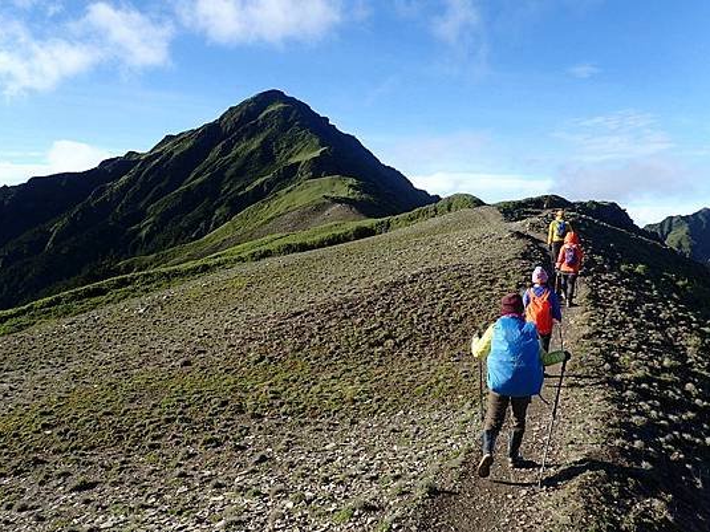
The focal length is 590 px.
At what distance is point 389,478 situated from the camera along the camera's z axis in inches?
590

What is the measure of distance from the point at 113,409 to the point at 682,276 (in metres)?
38.3

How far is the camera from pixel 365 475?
15731 mm

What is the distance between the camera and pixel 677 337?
2627 cm

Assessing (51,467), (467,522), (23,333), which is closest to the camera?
(467,522)

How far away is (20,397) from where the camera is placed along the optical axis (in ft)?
98.7

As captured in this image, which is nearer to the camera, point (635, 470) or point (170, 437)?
point (635, 470)

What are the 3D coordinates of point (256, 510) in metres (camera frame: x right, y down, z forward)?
(-2.47, 6.14, 14.77)

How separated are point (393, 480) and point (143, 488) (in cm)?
853

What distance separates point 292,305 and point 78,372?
12.7 m

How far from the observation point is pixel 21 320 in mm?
51603

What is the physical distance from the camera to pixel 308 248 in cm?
6931

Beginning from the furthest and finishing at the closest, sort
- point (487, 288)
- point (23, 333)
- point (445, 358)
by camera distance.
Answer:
1. point (23, 333)
2. point (487, 288)
3. point (445, 358)

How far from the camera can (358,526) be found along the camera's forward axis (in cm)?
1246

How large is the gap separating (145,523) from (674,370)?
1855 centimetres

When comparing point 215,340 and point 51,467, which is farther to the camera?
point 215,340

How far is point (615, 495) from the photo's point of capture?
12169mm

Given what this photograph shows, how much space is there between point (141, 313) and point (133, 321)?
1.63 metres

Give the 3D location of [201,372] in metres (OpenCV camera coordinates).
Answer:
(-7.73, 5.33, 29.45)

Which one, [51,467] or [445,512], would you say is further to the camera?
[51,467]

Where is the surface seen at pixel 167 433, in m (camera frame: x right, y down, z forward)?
(-7.29, 6.51, 22.83)

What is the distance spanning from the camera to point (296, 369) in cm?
2772

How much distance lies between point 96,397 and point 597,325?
913 inches
